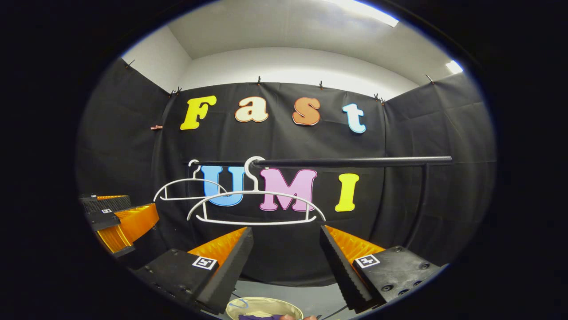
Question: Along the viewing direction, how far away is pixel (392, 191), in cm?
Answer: 84.7 cm or so.

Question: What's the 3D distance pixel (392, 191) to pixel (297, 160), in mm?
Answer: Close to 1019 mm.

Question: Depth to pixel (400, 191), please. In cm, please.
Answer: Approximately 78.4 cm.

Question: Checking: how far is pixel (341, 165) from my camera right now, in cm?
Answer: That's 22.7 cm.

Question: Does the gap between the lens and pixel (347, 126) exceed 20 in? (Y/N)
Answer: Y

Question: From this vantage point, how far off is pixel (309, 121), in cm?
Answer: Maybe 93.6 cm.

